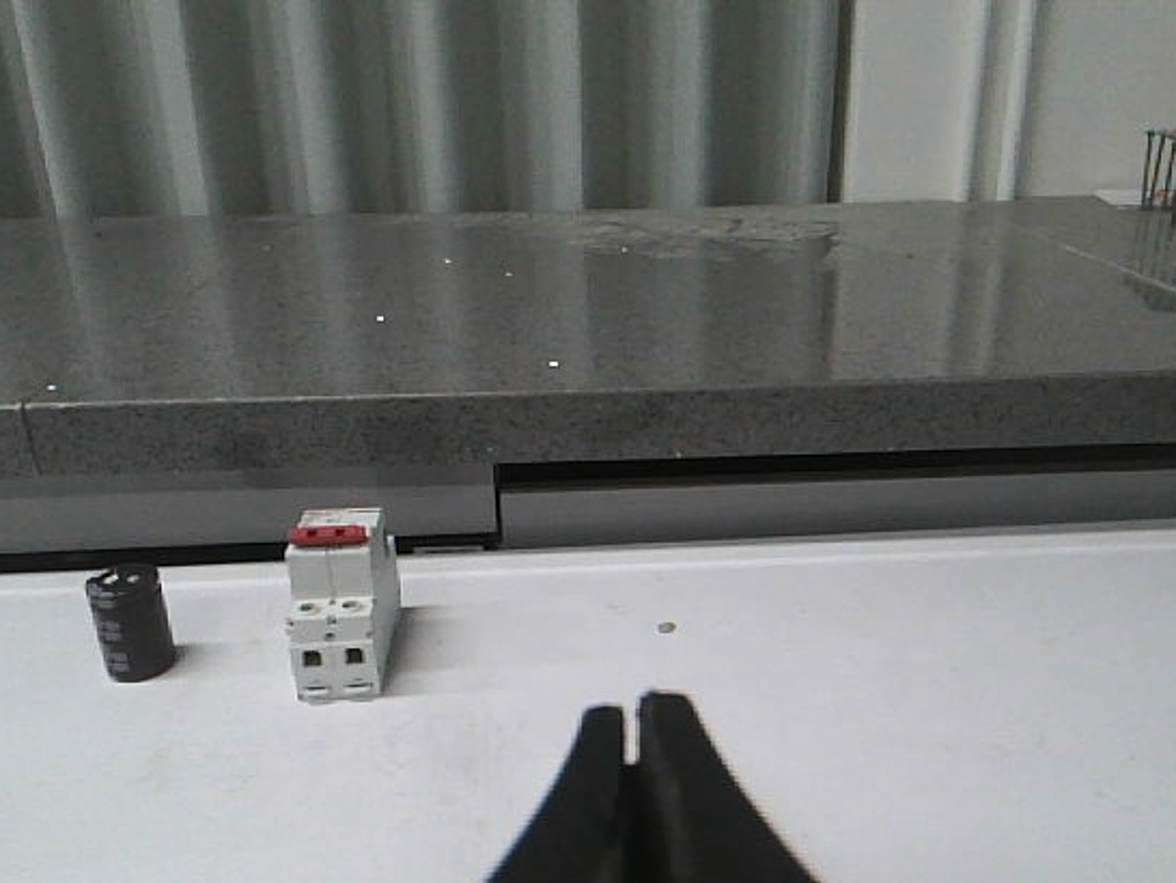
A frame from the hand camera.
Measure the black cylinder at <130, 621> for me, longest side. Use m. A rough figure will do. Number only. 0.05
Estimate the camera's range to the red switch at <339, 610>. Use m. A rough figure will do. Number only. 0.45
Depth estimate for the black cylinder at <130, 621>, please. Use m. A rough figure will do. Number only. 0.47
